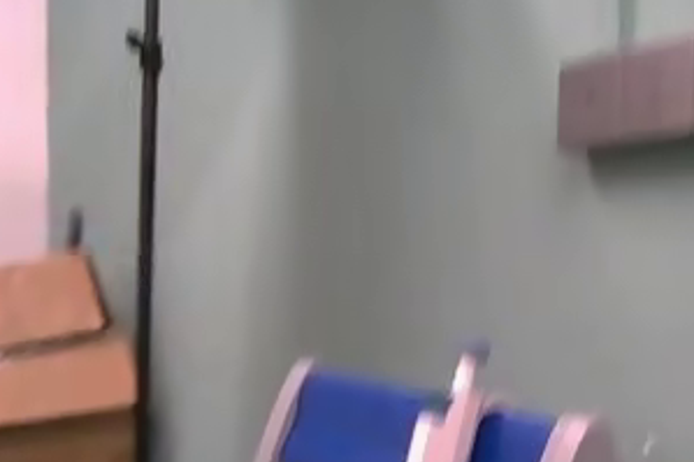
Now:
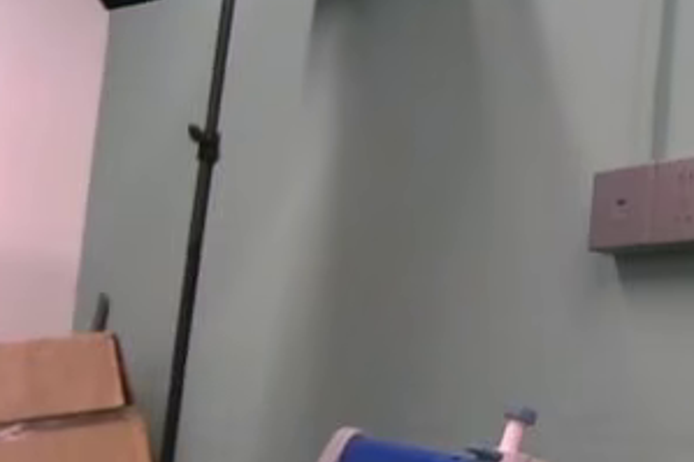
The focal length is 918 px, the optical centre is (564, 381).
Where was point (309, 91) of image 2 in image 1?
out of view
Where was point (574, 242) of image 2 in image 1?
[542, 141]
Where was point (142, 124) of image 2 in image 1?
[93, 26]
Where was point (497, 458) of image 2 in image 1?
[449, 401]
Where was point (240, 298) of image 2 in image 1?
[209, 210]
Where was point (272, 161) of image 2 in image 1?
[229, 62]
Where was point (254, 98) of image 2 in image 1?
out of view
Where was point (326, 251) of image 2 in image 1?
[291, 158]
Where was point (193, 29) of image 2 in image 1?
out of view
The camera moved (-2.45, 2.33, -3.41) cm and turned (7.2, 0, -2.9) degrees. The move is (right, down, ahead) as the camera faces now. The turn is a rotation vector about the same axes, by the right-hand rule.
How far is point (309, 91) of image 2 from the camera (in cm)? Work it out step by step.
In image 1: out of view, so can't triangulate
Depth by eye ≈ 158.0 cm
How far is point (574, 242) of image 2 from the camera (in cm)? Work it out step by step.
In image 1: (542, 141)
Lens distortion: small
Corrected for the turn = (542, 141) rotated by (-7.2, 0, 2.9) degrees = (552, 260)
Parallax in x = 552 - 574 = -22 px
Pixels from centre = 552 - 564 = -12 px
Depth = (focal length · move right - pixels from centre · move ahead) / parallax = (918 · (-2.45) - (-12) · (-3.41)) / (-22) = (-2249.1 - 40.92) / (-22) = -2290.02 / (-22) = 104.1 cm
